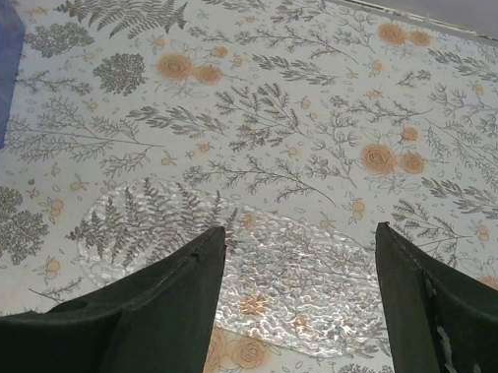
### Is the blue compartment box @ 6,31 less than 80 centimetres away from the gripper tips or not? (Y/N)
Y

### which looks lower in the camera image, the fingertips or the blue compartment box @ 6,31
the fingertips

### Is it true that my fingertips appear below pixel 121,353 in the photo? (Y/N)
N

